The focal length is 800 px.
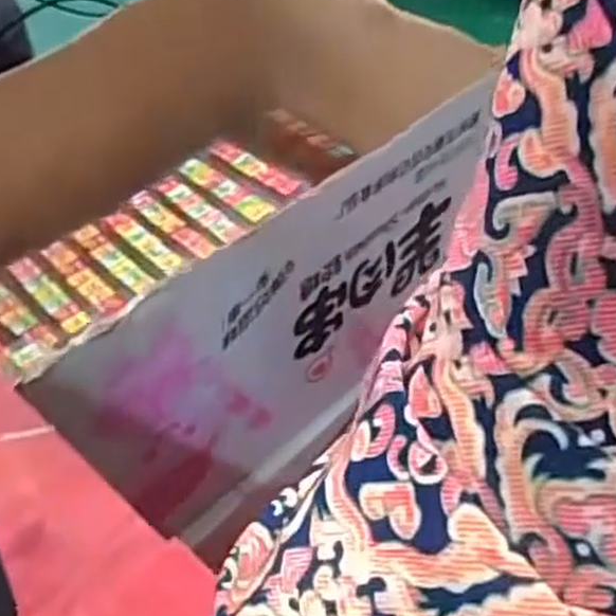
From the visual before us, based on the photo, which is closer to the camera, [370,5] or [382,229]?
[382,229]

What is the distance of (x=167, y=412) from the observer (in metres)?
0.626

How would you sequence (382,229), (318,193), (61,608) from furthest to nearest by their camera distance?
(382,229) → (318,193) → (61,608)

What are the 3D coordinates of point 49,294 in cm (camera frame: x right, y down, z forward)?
(-25.7, -1.3, 77.3)

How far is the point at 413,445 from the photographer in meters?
0.130

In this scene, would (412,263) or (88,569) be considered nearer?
(88,569)

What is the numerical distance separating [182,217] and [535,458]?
768 millimetres

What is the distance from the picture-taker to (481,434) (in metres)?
0.125

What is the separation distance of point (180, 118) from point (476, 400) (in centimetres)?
87.5

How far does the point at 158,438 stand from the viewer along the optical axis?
63.3 centimetres

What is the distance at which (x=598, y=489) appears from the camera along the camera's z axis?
117mm

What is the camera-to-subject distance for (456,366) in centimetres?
13.1

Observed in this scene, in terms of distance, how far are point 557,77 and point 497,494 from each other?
63 millimetres

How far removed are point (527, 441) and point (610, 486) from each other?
0.49 inches

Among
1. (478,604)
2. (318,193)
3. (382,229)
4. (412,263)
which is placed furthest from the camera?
(412,263)

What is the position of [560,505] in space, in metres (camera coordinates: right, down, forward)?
(0.037, 0.029, 0.119)

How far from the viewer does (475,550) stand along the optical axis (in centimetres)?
11.8

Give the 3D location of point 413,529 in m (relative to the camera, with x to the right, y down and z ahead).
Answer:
(0.016, 0.034, 0.124)

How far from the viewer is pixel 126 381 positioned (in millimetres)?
566

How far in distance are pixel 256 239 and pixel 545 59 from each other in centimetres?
47.2

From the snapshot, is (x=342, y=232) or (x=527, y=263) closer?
(x=527, y=263)

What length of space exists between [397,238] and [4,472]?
1.483ft

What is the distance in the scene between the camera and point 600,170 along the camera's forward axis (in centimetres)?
11.9
